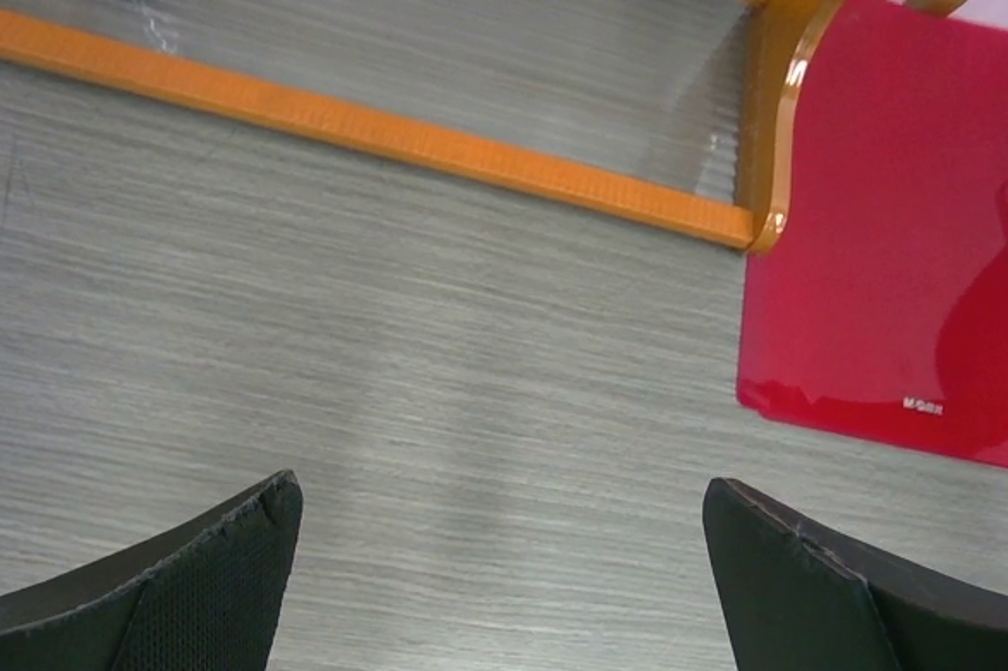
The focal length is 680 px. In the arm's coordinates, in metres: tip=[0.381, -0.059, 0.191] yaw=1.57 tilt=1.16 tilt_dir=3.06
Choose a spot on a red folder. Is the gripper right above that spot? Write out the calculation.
Red folder: at (909, 301)
Spot straight below the gripper: (438, 549)
Offset right in the picture ≈ 0.273 m
Offset up in the picture ≈ 0.147 m
Picture right, in the arm's axes = (cos(yaw), sin(yaw)) = (cos(1.57), sin(1.57)) = (0.001, 1.000)
Picture up, in the arm's axes = (-sin(yaw), cos(yaw)) = (-1.000, 0.001)
Move = offset right · picture right + offset up · picture up = 0.273 · (0.001, 1.000) + 0.147 · (-1.000, 0.001) = (-0.147, 0.273) m
New position = tip + move = (0.381, -0.059) + (-0.147, 0.273) = (0.234, 0.214) m
Length of the move = √((-0.147)² + 0.273²) = 0.310 m
Lined up (within 0.02 m)? 0.310 ≥ 0.02, so no
